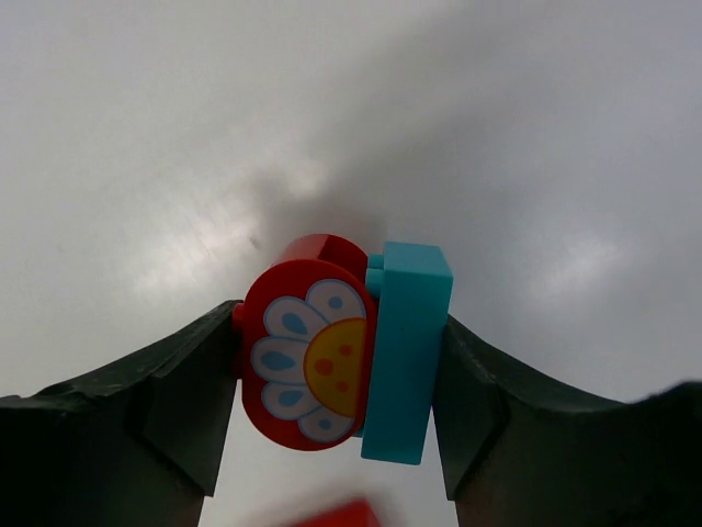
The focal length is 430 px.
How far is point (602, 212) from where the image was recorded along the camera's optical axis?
165 mm

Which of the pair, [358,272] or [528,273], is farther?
[528,273]

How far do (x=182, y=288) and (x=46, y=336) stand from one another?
6.2 cm

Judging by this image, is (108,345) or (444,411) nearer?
(444,411)

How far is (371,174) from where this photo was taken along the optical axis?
0.16m

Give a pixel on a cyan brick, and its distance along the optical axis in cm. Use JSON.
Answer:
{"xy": [406, 351], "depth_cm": 12.2}

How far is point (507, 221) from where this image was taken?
0.17 metres

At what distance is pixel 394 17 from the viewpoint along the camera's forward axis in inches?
5.84

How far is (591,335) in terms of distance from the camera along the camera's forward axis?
178mm

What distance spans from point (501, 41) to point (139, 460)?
164 millimetres

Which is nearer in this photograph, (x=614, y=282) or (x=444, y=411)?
(x=444, y=411)

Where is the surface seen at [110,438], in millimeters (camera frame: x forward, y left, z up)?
(66, 38, -27)

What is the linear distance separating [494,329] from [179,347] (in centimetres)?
12.5

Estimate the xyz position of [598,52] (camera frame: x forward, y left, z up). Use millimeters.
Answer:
(151, -88, 76)

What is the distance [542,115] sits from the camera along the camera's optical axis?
0.514 feet

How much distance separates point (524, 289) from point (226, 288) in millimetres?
120

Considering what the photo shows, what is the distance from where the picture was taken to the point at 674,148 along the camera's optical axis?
0.16 meters

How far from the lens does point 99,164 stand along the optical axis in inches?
6.29
